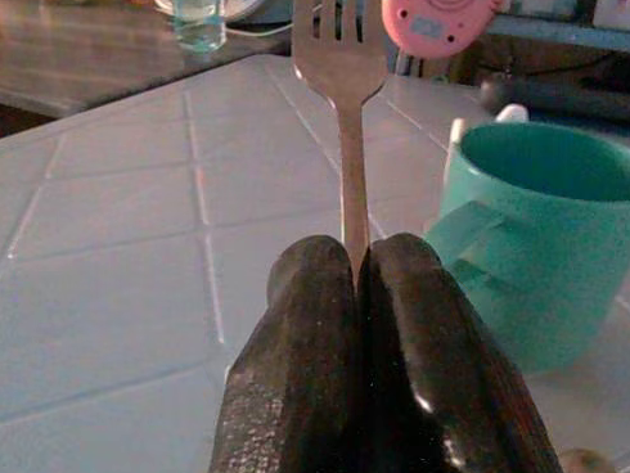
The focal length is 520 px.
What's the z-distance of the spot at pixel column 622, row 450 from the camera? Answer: Close to 18.8 cm.
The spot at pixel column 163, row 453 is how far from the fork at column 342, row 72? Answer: ~13.9 cm
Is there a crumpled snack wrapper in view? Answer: no
